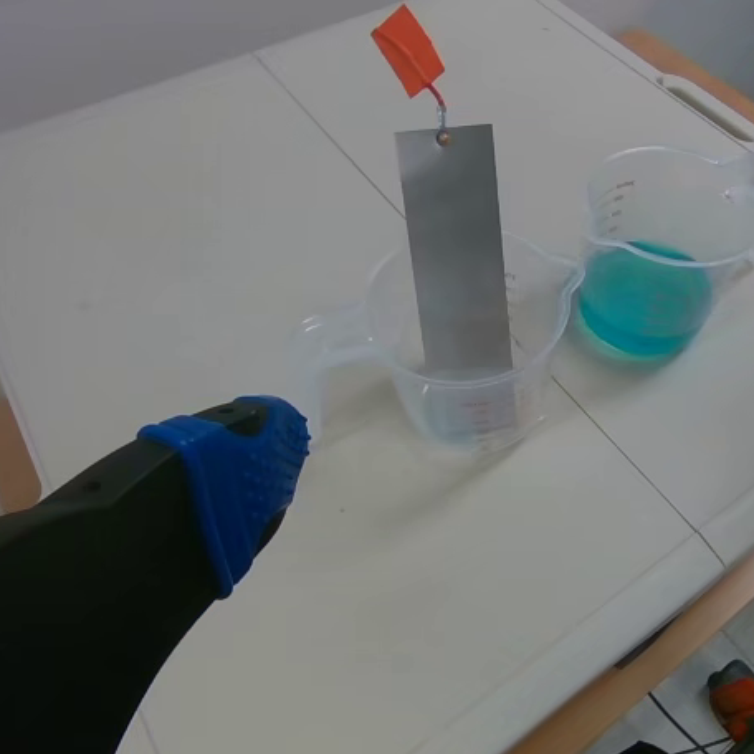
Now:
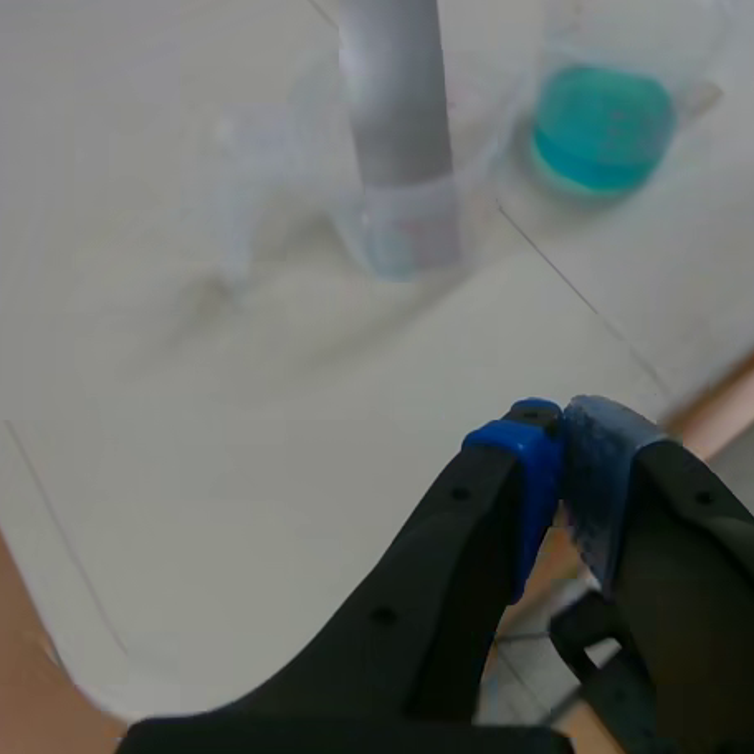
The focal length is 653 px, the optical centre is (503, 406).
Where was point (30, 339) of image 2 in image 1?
hidden
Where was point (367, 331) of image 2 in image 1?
[430, 496]
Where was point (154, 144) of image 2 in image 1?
[238, 319]
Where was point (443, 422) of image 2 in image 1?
[503, 588]
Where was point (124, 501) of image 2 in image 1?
[199, 668]
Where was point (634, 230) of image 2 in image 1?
[677, 395]
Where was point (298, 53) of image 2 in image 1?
[366, 235]
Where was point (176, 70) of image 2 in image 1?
[259, 252]
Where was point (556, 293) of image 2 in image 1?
[606, 458]
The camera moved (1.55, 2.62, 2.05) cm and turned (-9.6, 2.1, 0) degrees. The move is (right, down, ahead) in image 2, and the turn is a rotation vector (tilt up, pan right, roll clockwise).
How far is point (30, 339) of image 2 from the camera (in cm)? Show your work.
Same point in image 1: hidden, so can't triangulate
Depth ≈ 29.4 cm
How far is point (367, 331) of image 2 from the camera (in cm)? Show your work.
Same point in image 1: (430, 496)
Lens distortion: small
Corrected for the turn = (430, 496) rotated by (9.6, -2.1, 0) degrees = (406, 386)
Shift in y = 386 - 331 = 55 px
Pixels from centre = 386 - 406 = -20 px
Depth = (focal length · move down - pixels from centre · move ahead) / shift = (653 · 2.62 - (-20) · 2.05) / 55 = (1710.86 - (-41)) / 55 = 1751.86 / 55 = 31.9 cm
